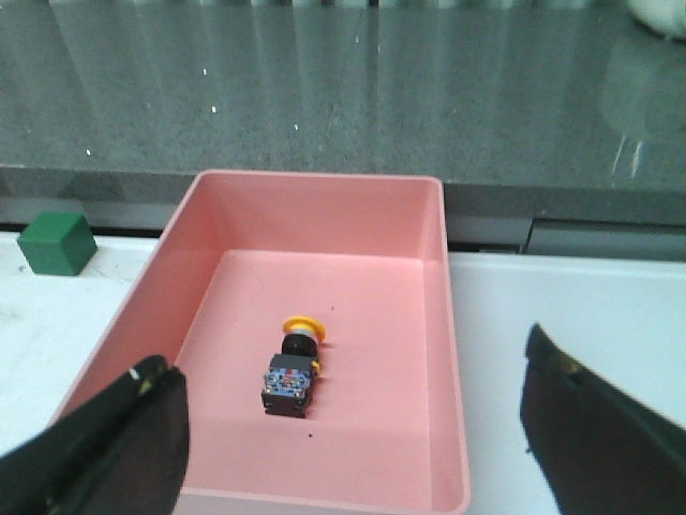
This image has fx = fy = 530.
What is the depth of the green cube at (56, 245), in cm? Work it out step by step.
Actual span ≈ 6.4 cm
Opposite edges: (56, 212), (56, 274)
Span in the image = 274 - 212 = 62 px
Depth = focal length · actual span / span in the image = 530 · 6.4 / 62 = 54.7 cm
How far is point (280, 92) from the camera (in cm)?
69.3
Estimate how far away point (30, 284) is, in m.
0.55
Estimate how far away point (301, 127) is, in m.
0.62
